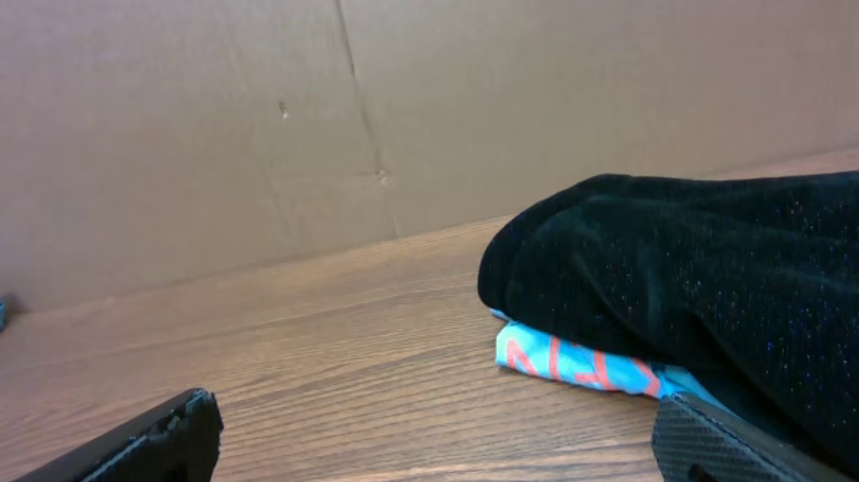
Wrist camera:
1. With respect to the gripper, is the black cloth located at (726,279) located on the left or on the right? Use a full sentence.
Relative to the end effector, the black cloth located at (726,279) falls on the right.
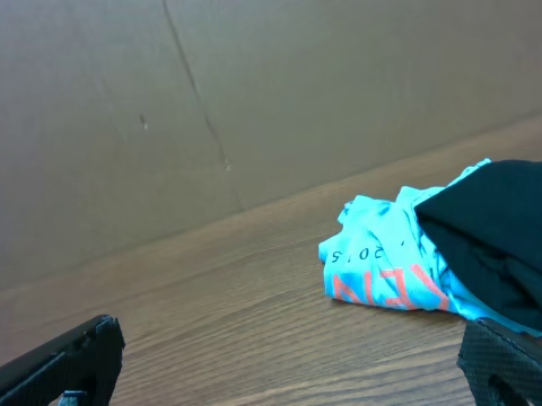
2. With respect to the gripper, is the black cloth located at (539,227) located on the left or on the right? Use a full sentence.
Relative to the end effector, the black cloth located at (539,227) falls on the right.
